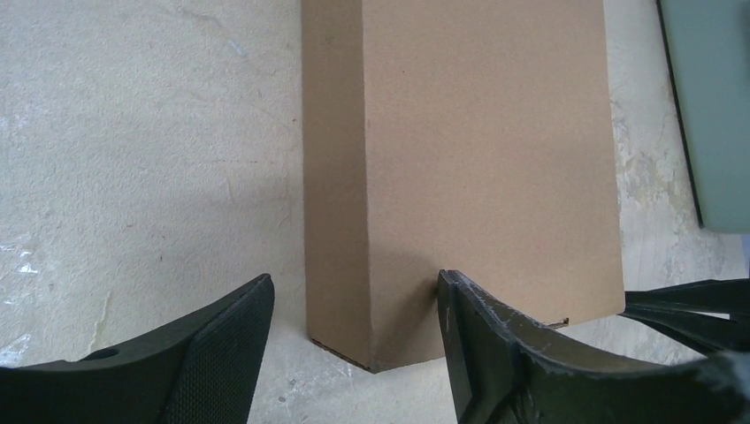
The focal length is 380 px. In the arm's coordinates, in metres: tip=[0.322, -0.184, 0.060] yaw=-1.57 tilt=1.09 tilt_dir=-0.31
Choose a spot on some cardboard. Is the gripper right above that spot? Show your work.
Cardboard: pixel (456, 127)
Going straight down, the gripper lands at: (360, 277)
Gap right in the image ≈ 0.039 m
Gap up in the image ≈ 0.065 m
Image right, in the arm's axes = (cos(yaw), sin(yaw)) = (cos(-1.57), sin(-1.57)) = (0.001, -1.000)
Image up, in the arm's axes = (-sin(yaw), cos(yaw)) = (1.000, 0.001)
Move = gap right × image right + gap up × image up = 0.039 × (0.001, -1.000) + 0.065 × (1.000, 0.001) = (0.065, -0.039) m
Target = tip + move = (0.322, -0.184) + (0.065, -0.039) = (0.387, -0.223) m
Length of the move = √(0.065² + (-0.039)²) = 0.076 m
Lined up (within 0.02 m)? 0.076 ≥ 0.02, so no
